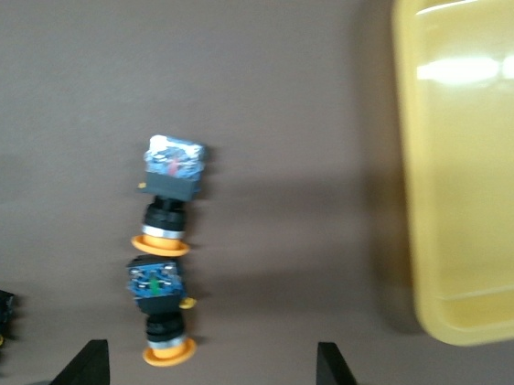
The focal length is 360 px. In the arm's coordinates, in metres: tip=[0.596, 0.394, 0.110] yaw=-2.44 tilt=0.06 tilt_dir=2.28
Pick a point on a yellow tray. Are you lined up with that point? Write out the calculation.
Yellow tray: at (462, 52)
Spot straight below the gripper: (224, 271)
Error right in the picture ≈ 0.170 m
Error up in the picture ≈ 0.158 m
Picture right, in the arm's axes = (cos(yaw), sin(yaw)) = (cos(-2.44), sin(-2.44)) = (-0.764, -0.645)
Picture up, in the arm's axes = (-sin(yaw), cos(yaw)) = (0.645, -0.764)
Move = error right × picture right + error up × picture up = 0.170 × (-0.764, -0.645) + 0.158 × (0.645, -0.764) = (-0.028, -0.230) m
New position = tip + move = (0.596, 0.394) + (-0.028, -0.230) = (0.568, 0.164) m
Distance to move = √((-0.028)² + (-0.230)²) = 0.232 m
Lined up (within 0.02 m)? 0.232 ≥ 0.02, so no
